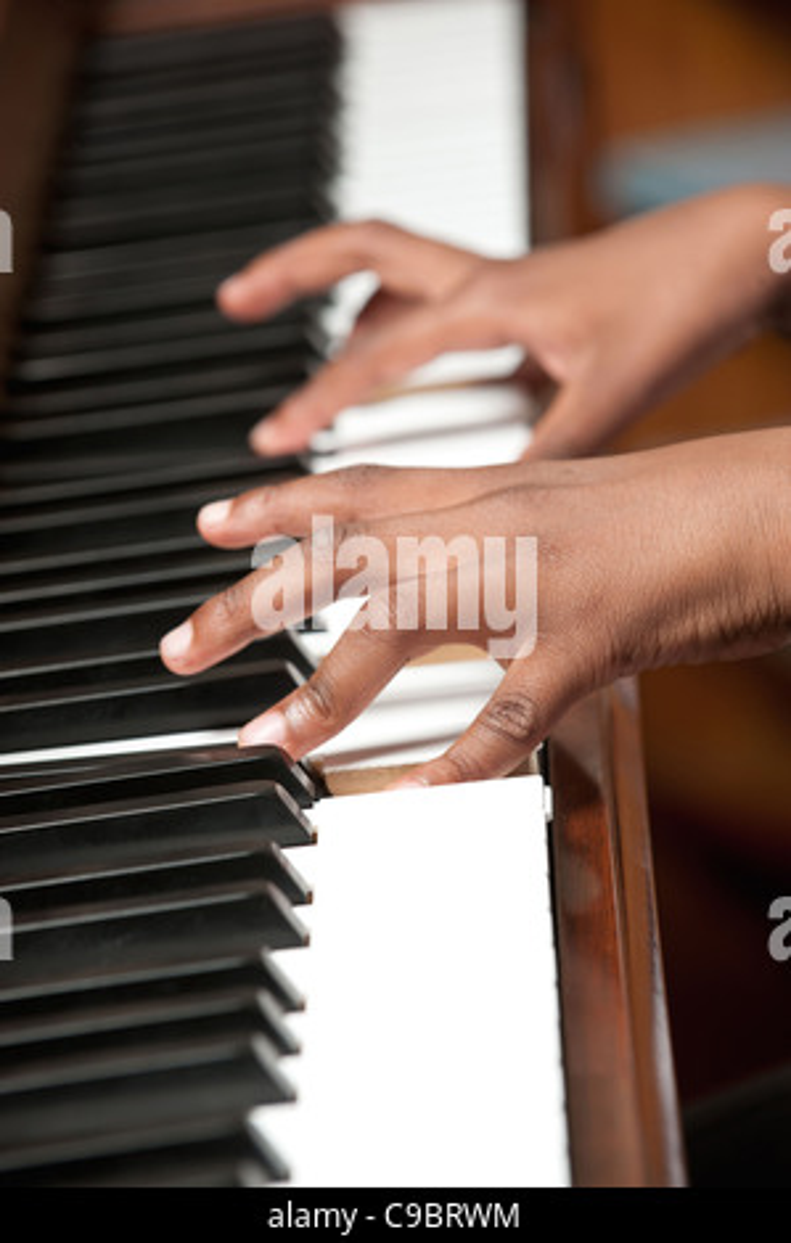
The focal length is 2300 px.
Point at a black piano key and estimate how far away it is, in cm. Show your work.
Position in the image: (152, 350)
Endpoints: (14, 368), (302, 331)
Apparent size = sqrt((302 - 14)^2 + (368 - 331)^2) = 290 px
True size ≈ 9.0 cm
Depth = focal length * true size / apparent size = 2300 * 9.0 / 290 = 71.4 cm
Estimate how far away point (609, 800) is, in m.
0.54
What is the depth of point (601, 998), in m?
0.49
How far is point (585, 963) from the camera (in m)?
0.49
